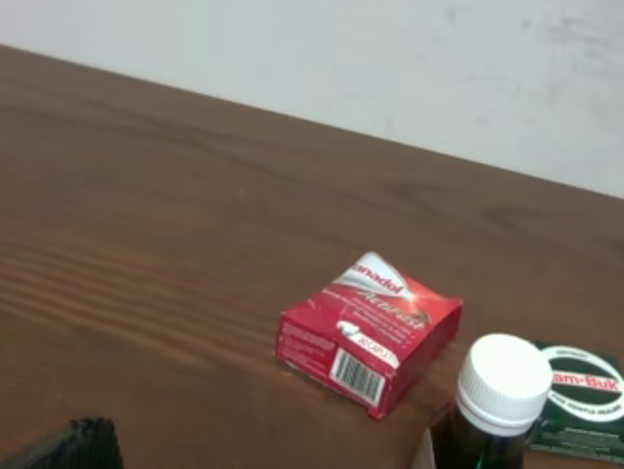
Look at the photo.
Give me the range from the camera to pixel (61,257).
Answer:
approx. 40.1 cm
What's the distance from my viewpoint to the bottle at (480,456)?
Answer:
approx. 20.3 cm
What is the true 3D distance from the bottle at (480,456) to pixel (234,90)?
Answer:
approx. 50.4 cm
